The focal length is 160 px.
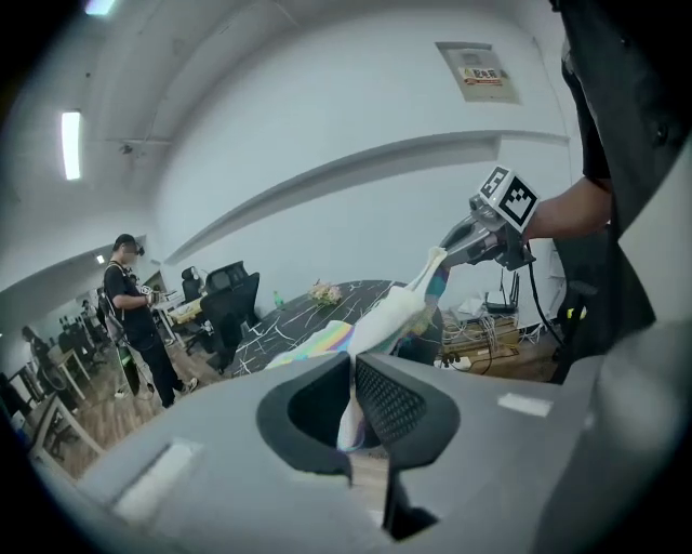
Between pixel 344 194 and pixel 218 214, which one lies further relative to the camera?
pixel 218 214

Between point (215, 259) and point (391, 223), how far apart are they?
2130 mm

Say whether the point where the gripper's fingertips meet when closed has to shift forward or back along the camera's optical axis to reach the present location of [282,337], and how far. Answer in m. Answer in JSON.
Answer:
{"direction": "forward", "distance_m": 0.470}

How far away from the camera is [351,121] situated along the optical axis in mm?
791

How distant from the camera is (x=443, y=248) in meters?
0.274

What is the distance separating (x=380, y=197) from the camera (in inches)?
41.00

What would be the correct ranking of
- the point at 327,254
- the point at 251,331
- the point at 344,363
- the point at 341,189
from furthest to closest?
the point at 327,254 → the point at 341,189 → the point at 251,331 → the point at 344,363

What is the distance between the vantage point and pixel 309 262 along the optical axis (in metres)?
1.363

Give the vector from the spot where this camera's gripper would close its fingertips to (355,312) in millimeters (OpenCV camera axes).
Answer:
(19, 104, 538)

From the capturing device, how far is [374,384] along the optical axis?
8.5 cm

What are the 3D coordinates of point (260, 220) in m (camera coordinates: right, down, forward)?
(-0.824, -0.495, 1.375)

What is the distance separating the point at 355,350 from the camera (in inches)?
4.13

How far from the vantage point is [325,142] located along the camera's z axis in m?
0.876

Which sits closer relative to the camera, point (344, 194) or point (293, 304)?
point (293, 304)

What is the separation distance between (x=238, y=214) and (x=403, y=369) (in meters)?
1.890

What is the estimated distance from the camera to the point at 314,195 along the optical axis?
1.164m

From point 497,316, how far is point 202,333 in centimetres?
217.8

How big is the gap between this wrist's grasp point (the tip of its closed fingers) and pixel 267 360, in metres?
0.494

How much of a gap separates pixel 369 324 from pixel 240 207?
1.652 m

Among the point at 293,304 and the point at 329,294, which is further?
the point at 293,304

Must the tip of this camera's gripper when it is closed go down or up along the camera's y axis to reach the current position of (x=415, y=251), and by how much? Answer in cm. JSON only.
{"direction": "up", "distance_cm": 20.5}

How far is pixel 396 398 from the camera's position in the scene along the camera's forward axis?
0.069 metres

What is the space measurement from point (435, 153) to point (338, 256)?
1004 mm

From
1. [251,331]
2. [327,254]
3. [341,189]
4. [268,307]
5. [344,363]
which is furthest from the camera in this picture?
[268,307]

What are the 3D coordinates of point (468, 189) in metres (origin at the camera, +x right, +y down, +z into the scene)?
(0.784, -0.545, 0.856)

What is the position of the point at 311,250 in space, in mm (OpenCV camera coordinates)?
(-301, -188, 1319)

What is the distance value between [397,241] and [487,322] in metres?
0.806
